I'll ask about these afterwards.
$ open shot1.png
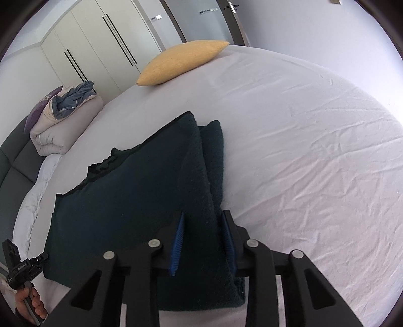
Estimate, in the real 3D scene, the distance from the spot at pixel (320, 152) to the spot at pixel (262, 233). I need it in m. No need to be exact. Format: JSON {"answer_m": 0.11}
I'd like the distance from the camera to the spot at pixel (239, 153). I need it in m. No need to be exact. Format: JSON {"answer_m": 0.18}
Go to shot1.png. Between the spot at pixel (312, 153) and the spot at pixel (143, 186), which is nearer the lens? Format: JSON {"answer": "spot at pixel (312, 153)"}
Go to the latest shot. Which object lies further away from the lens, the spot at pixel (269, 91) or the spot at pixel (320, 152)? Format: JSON {"answer": "spot at pixel (269, 91)"}
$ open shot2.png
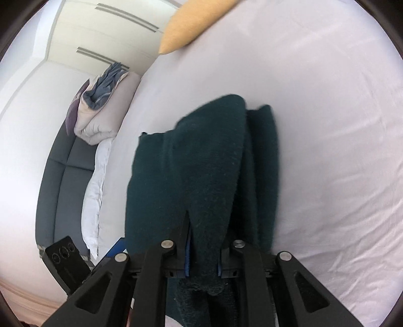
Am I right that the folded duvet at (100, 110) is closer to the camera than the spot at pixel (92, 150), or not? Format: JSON {"answer": true}
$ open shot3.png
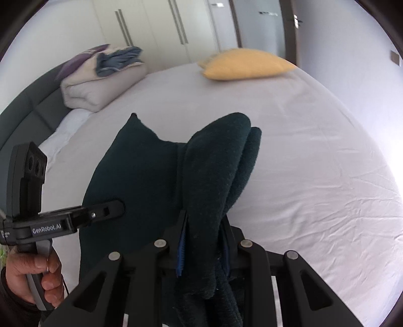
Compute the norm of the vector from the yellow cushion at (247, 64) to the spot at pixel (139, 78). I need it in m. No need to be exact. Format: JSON {"answer_m": 1.16}
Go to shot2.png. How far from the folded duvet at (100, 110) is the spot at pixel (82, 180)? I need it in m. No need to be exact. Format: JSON {"answer_m": 0.77}
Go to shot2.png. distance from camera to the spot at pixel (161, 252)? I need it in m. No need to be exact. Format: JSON {"answer_m": 0.08}
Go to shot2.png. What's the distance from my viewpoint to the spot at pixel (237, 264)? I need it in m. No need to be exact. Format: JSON {"answer_m": 0.07}
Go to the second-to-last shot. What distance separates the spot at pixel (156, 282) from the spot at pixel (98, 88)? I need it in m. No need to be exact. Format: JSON {"answer_m": 1.43}
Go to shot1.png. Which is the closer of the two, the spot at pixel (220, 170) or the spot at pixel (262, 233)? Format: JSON {"answer": "spot at pixel (262, 233)"}
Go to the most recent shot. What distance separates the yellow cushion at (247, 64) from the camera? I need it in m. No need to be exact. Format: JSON {"answer_m": 0.54}
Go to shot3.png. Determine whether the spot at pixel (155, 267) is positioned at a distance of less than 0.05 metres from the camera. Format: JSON {"answer": false}
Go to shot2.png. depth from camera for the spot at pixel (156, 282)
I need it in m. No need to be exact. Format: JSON {"answer_m": 0.05}
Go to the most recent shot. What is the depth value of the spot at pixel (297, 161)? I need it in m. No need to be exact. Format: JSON {"answer_m": 0.30}
